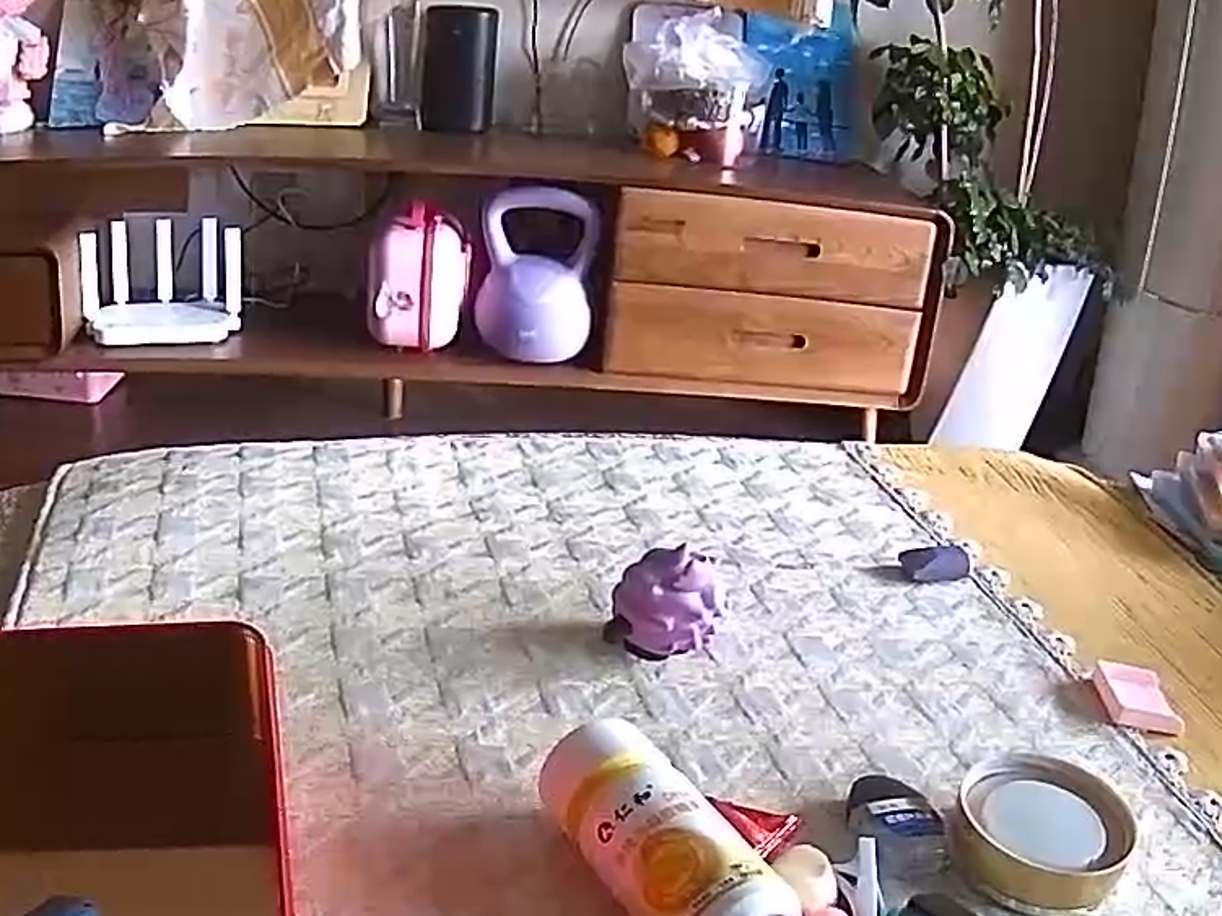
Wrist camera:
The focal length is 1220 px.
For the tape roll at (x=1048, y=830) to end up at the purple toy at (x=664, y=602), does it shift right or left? left
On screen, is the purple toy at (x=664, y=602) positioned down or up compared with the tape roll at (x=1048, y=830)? up
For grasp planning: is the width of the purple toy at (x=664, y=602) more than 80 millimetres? No
